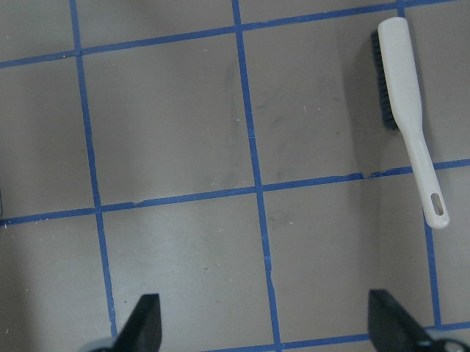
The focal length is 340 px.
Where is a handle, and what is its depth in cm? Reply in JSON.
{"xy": [436, 214], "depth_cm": 40.8}
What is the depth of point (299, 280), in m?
0.506
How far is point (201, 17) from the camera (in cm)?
50.0
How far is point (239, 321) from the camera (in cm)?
51.1
